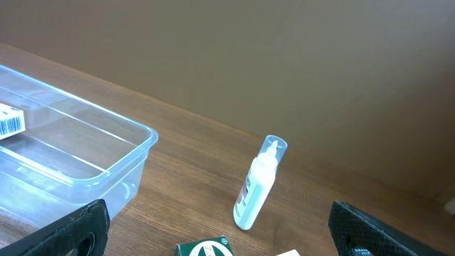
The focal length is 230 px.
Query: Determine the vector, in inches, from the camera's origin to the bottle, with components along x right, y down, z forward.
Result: (1.7, 2.9, 11.7)
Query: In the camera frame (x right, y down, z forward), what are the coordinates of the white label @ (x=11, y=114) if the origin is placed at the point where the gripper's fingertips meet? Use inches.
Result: (-12.0, -2.1, 9.1)
